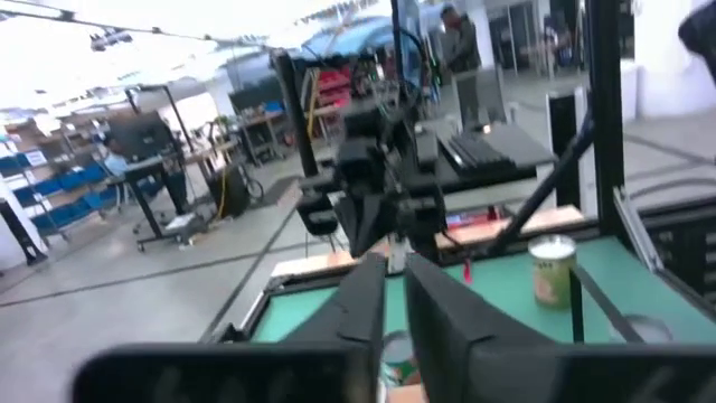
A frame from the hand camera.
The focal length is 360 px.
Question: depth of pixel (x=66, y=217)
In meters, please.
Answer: 5.17

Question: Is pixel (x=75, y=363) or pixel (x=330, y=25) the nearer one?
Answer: pixel (x=75, y=363)

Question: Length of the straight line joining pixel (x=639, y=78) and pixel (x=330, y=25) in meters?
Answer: 3.89

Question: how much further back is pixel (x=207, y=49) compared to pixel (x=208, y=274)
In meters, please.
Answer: 1.85

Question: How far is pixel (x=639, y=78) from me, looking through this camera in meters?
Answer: 3.58

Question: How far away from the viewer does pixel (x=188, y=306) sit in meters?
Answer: 2.82

